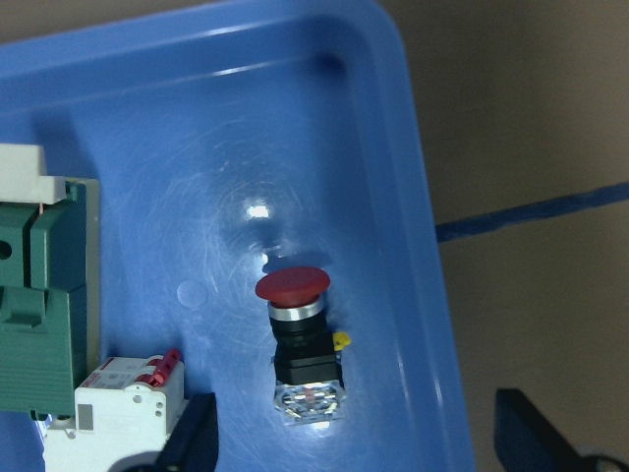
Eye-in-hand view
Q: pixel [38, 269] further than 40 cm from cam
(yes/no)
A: no
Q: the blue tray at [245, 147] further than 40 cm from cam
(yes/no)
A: no
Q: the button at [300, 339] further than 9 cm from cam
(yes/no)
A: yes
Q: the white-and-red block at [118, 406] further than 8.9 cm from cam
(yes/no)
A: yes
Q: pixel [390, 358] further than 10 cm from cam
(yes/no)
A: yes
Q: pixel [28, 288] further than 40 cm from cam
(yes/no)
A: no
